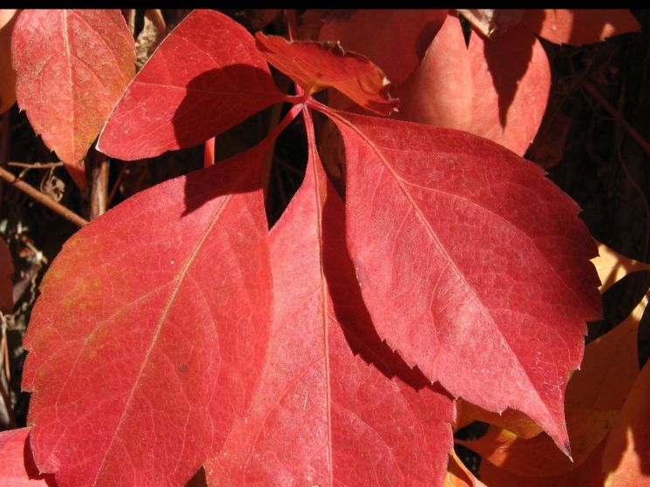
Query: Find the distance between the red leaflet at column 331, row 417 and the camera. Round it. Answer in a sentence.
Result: Looking through the camera, the red leaflet at column 331, row 417 is about 9 inches away.
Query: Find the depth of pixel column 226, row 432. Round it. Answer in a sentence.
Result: Pixel column 226, row 432 is at a depth of 9 inches.
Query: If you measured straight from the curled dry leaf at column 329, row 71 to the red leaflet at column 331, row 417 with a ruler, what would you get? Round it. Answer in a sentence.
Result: The curled dry leaf at column 329, row 71 and the red leaflet at column 331, row 417 are 3 inches apart.
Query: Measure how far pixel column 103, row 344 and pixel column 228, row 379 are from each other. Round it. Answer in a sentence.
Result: In the real scene, pixel column 103, row 344 and pixel column 228, row 379 are separated by 1 inch, point to point.
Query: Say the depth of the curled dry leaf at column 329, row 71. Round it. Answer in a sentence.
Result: The curled dry leaf at column 329, row 71 is at a depth of 8 inches.
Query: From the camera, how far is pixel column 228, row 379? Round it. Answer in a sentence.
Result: Pixel column 228, row 379 appears at a camera distance of 9 inches.
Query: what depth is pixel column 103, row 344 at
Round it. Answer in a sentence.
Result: Pixel column 103, row 344 appears at a camera distance of 9 inches.
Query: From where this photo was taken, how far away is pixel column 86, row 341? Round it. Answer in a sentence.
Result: Measured from the camera, pixel column 86, row 341 is 9 inches away.
